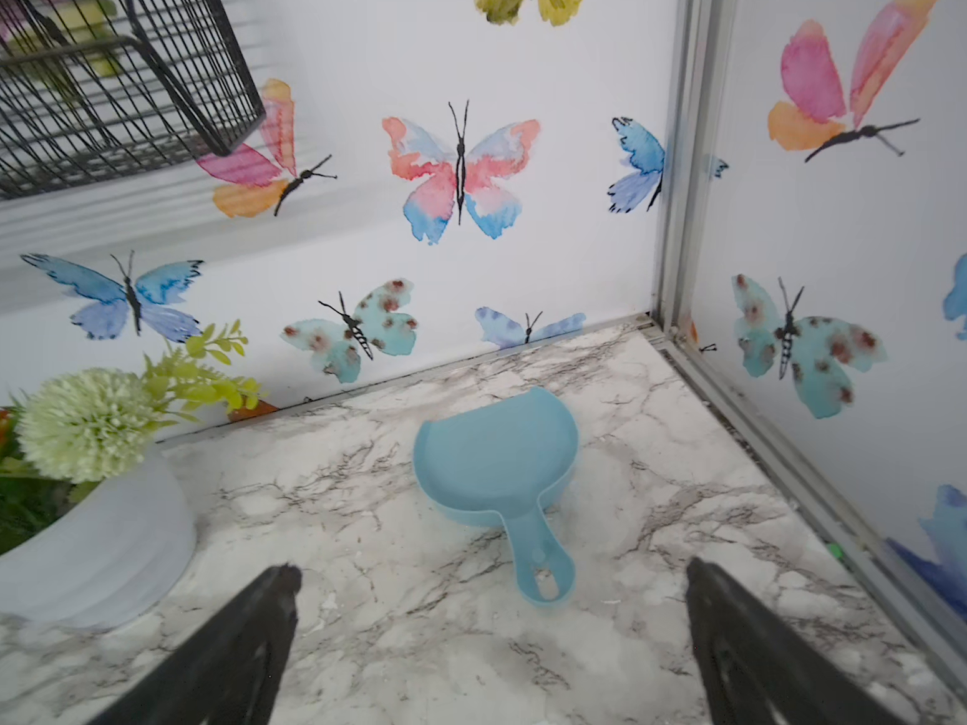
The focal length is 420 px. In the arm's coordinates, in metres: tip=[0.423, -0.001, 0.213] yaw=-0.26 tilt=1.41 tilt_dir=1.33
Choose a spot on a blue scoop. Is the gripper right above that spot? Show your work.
Blue scoop: pixel (493, 462)
Where the gripper would land: below the picture
Offset right in the picture ~ -0.017 m
Offset up in the picture ~ 0.194 m
Picture right, in the arm's axes = (cos(yaw), sin(yaw)) = (cos(-0.26), sin(-0.26)) = (0.966, -0.257)
Picture up, in the arm's axes = (-sin(yaw), cos(yaw)) = (0.257, 0.966)
Move = offset right * picture right + offset up * picture up = -0.017 * (0.966, -0.257) + 0.194 * (0.257, 0.966) = (0.033, 0.192) m
New position = tip + move = (0.423, -0.001) + (0.033, 0.192) = (0.456, 0.191) m
Distance to move = sqrt(0.033**2 + 0.192**2) = 0.195 m
Lined up (within 0.02 m)? 0.195 >= 0.02, so no
